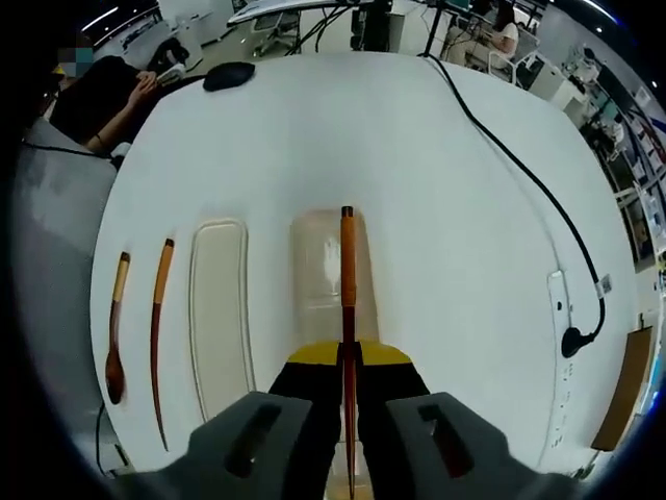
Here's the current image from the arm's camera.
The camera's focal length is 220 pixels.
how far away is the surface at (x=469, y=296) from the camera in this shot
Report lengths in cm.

about 15.5 centimeters

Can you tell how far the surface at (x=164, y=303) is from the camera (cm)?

about 14.4 centimeters

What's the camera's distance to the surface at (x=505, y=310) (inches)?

about 5.9 inches

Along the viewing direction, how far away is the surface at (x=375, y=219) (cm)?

about 17.5 centimeters

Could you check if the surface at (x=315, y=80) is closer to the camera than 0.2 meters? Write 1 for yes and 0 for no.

0

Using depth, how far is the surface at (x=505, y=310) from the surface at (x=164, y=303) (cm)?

about 30.3 centimeters

